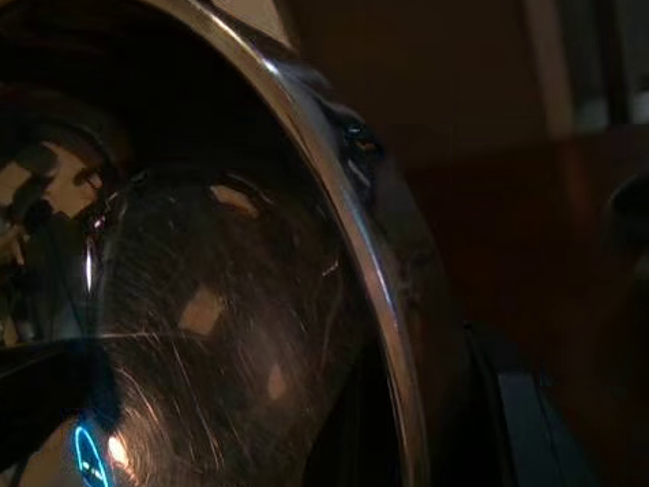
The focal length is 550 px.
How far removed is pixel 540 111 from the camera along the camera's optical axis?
3.371 feet

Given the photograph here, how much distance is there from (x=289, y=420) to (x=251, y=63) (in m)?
0.081

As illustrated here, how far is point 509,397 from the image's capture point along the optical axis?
7.0cm

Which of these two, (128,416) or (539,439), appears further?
(128,416)

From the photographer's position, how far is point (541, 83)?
3.297 feet

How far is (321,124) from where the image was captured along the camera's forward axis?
0.228 ft

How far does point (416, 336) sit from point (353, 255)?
0.042 ft

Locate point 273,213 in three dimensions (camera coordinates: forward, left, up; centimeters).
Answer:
(12.5, 1.1, 0.7)

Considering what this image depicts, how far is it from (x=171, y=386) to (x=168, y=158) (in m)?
0.059

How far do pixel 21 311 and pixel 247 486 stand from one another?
0.088 m

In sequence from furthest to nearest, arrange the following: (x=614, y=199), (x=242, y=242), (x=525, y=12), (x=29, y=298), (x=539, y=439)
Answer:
(x=525, y=12) → (x=614, y=199) → (x=29, y=298) → (x=242, y=242) → (x=539, y=439)

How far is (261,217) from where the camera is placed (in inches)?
5.05

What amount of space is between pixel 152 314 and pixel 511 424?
11.0 centimetres

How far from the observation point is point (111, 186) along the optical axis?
5.87 inches

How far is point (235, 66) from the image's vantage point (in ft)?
0.245

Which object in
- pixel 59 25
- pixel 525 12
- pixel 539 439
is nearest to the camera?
pixel 539 439

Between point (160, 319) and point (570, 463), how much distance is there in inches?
4.44

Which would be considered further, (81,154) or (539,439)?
(81,154)

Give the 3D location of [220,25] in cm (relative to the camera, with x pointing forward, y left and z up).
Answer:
(7.7, 1.4, 2.9)

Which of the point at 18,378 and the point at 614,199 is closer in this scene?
the point at 18,378

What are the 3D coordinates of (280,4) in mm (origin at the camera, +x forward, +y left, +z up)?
(1079, 84, 452)

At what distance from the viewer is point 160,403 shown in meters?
0.151

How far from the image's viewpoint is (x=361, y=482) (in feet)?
0.209
